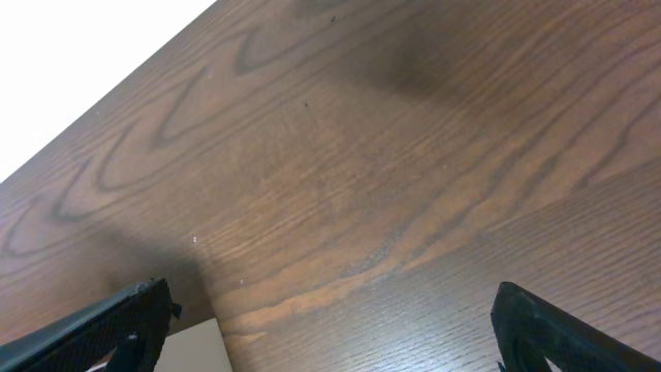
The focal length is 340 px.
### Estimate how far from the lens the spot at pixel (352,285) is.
Depth: 290 mm.

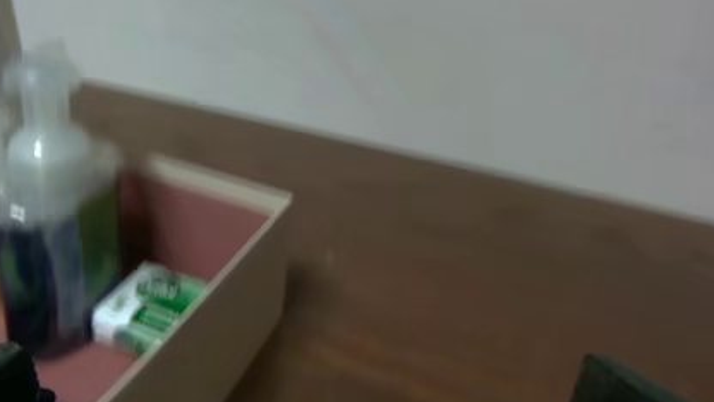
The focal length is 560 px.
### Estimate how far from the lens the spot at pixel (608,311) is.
Depth: 433 mm.

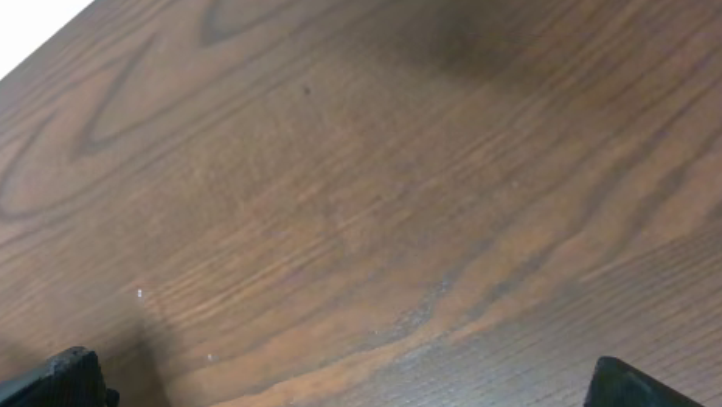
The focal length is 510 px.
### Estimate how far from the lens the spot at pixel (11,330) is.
Depth: 385 mm.

